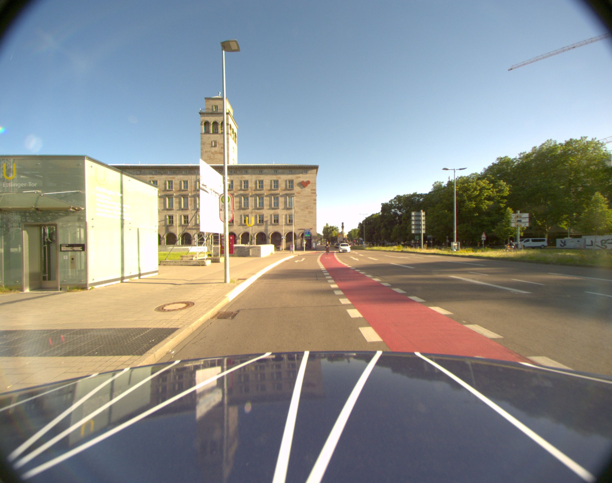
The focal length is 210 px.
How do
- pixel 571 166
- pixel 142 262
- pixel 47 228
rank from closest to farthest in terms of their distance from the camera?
pixel 47 228, pixel 142 262, pixel 571 166

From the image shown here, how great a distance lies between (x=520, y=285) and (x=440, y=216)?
185 ft

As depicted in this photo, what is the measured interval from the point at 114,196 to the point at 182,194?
50.1 metres

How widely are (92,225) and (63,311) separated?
3.13 m

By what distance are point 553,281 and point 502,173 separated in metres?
67.8

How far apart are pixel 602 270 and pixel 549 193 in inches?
2232

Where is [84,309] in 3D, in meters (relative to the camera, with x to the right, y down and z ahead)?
(-5.46, 1.60, 5.26)

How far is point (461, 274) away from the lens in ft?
30.8

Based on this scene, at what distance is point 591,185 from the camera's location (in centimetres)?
4731

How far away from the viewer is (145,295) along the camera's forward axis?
6.73m

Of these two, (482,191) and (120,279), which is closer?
(120,279)

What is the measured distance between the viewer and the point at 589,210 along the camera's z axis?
22931mm

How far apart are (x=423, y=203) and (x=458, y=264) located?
62014 millimetres

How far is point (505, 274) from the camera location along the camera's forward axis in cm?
904

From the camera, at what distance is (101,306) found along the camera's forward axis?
557cm

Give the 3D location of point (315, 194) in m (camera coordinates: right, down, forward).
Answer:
(2.00, -11.82, 51.51)

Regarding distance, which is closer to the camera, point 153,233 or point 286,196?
point 153,233

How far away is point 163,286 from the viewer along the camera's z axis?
26.6 ft

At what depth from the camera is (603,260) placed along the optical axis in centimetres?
1089

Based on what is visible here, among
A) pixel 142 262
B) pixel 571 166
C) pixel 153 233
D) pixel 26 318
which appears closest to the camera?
pixel 26 318

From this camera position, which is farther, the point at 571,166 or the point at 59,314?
the point at 571,166

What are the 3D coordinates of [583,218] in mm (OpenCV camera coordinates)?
(29523, -2748, 23009)

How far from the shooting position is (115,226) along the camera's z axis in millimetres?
7862
